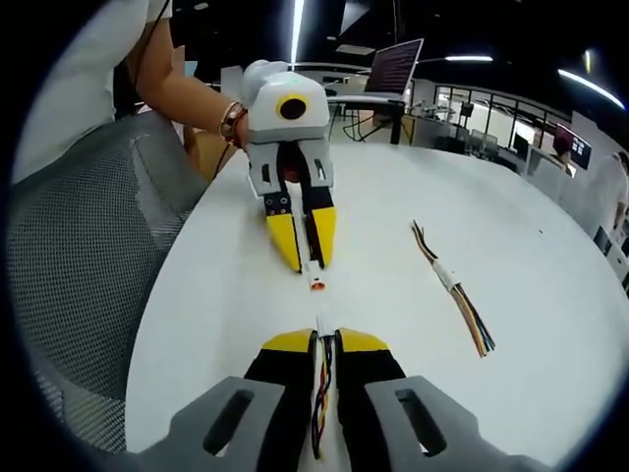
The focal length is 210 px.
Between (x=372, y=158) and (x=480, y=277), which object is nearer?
(x=480, y=277)

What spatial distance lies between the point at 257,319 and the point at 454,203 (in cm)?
32.1

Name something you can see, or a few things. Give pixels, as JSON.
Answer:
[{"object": "mesh chair", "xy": [79, 265]}]

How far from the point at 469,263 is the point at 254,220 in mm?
240

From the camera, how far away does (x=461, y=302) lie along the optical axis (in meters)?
0.137

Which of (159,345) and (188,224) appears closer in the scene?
(159,345)

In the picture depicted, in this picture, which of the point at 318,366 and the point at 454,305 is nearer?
the point at 318,366

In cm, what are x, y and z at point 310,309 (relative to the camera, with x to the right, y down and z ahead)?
(-0.8, 5.0, 14.0)

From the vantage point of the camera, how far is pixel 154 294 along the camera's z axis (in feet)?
0.445

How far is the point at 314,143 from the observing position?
0.196 meters

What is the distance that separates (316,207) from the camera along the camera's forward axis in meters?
0.175

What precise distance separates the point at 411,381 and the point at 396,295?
99mm

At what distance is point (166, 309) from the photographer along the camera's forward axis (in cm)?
12.7

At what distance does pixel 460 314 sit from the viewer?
0.130 meters

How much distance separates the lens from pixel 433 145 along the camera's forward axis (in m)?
3.678

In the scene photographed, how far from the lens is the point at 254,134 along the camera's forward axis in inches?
6.73

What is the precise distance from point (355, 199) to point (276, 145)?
0.422 feet

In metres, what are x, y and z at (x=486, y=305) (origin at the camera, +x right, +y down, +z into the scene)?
(0.146, 0.059, 0.132)
